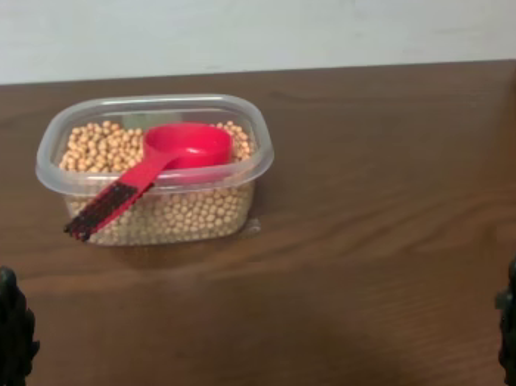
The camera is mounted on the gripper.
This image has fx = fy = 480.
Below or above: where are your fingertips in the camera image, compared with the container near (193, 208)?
Below
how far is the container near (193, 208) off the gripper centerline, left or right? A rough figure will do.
Left by 4 cm
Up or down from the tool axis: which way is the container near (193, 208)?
Down
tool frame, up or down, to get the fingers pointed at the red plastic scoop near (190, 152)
Down
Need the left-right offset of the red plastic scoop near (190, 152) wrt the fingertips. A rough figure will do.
Left by 5 cm
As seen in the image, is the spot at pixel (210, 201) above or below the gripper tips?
Above
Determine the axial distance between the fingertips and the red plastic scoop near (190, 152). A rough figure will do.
25 cm
